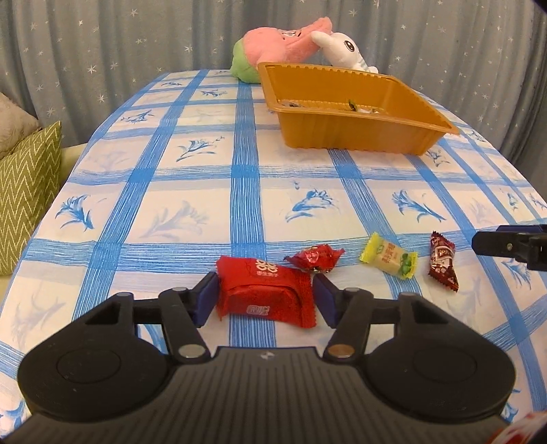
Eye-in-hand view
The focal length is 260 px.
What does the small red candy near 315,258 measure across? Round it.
Probably around 0.02 m.
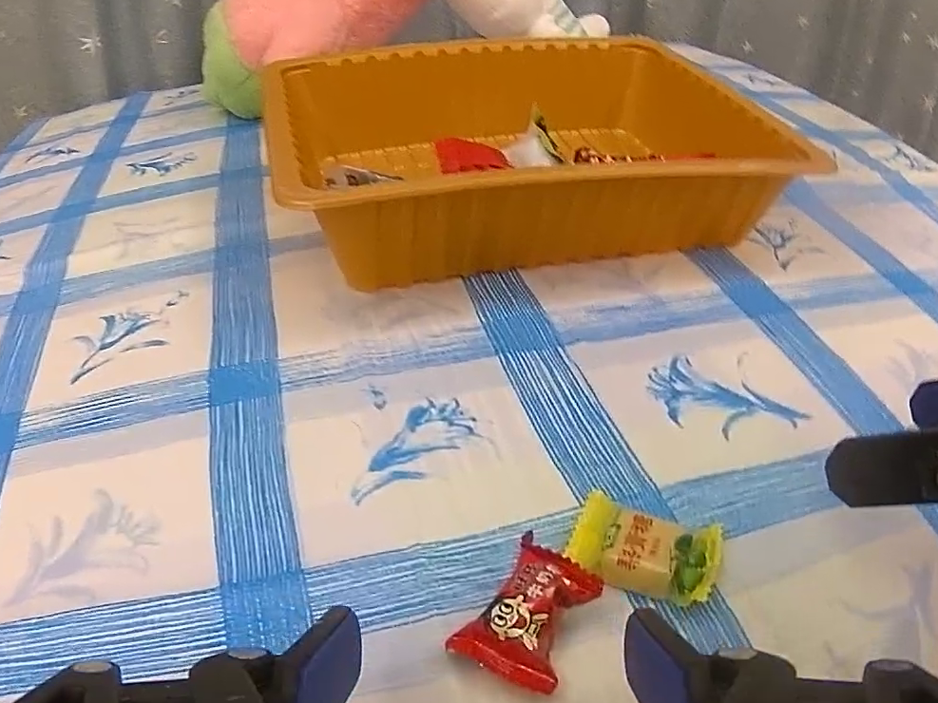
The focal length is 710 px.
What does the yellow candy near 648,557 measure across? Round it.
Probably around 0.02 m.
